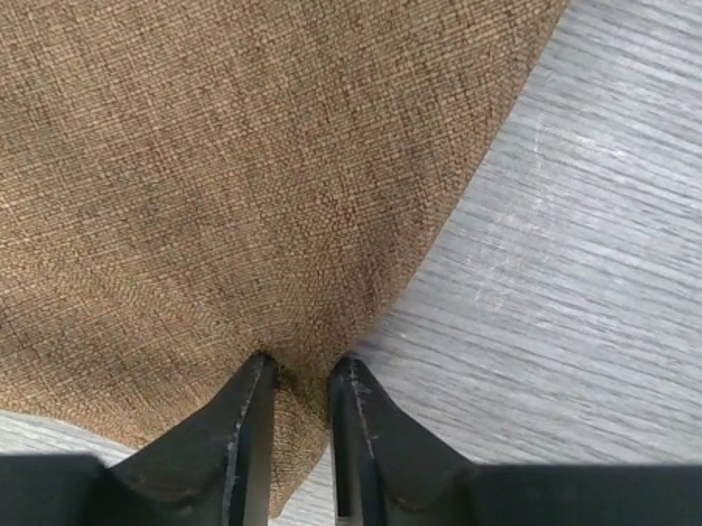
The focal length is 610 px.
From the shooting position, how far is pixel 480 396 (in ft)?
0.50

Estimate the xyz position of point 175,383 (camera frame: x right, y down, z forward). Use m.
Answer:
(-0.043, 0.030, 0.146)

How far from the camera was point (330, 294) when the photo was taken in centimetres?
13.7

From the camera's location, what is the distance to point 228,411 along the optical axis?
0.329 ft

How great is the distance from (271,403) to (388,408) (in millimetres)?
28

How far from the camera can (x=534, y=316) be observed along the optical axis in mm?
146

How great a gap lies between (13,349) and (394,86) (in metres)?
0.11

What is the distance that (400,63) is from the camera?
4.74 inches

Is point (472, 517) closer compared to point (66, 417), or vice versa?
point (472, 517)

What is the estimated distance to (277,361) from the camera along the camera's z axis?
0.469 feet

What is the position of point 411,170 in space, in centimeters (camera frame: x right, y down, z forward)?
(1.2, -1.9, 12.8)

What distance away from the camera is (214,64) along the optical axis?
0.12 metres

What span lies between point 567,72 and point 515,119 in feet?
0.04

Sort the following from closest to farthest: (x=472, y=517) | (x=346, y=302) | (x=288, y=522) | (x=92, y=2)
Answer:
(x=472, y=517) < (x=92, y=2) < (x=346, y=302) < (x=288, y=522)

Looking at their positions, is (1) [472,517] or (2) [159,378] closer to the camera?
(1) [472,517]

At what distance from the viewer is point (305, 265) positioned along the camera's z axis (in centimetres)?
13.4

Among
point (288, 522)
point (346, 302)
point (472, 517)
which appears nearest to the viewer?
point (472, 517)

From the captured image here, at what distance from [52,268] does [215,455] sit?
0.251 ft

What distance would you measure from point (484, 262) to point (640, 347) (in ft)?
0.14

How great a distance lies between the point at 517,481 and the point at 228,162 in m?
0.11

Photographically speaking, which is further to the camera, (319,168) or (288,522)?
(288,522)

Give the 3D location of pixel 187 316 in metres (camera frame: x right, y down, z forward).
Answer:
(-0.038, 0.013, 0.139)

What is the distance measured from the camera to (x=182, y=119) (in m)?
0.12
